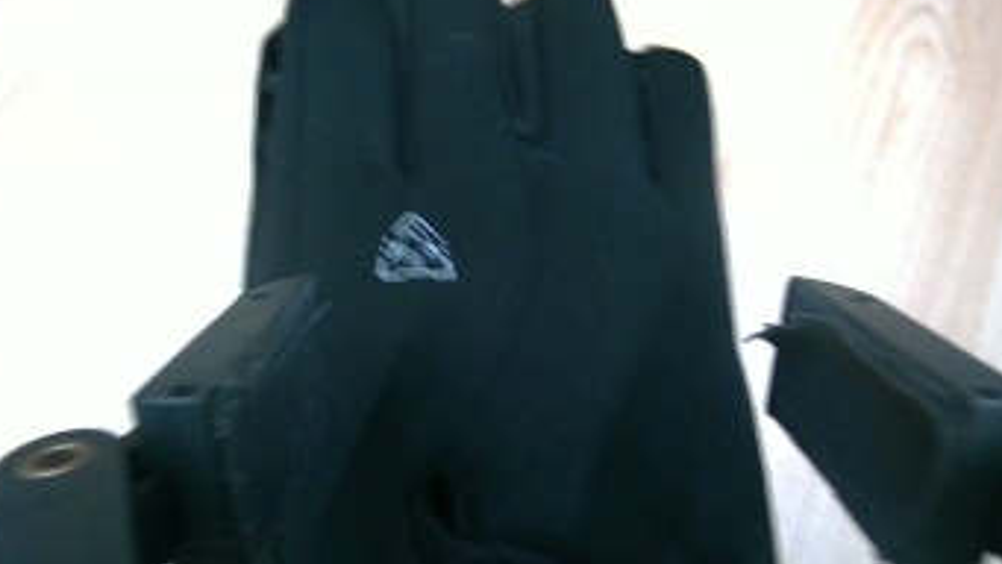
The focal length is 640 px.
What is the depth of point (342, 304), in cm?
13.5
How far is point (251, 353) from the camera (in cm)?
7.9
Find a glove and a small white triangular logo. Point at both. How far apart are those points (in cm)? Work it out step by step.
Glove: at (483, 192), depth: about 14.8 cm
Small white triangular logo: at (415, 254), depth: about 14.0 cm
Difference in the image plane: about 2.1 cm
Depth difference = 14.8 - 14.0 = 0.8 cm
Total distance = sqrt(difference in the image plane^2 + depth difference^2) = sqrt(2.1^2 + 0.8^2) = 2.2 cm
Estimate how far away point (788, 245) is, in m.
0.17
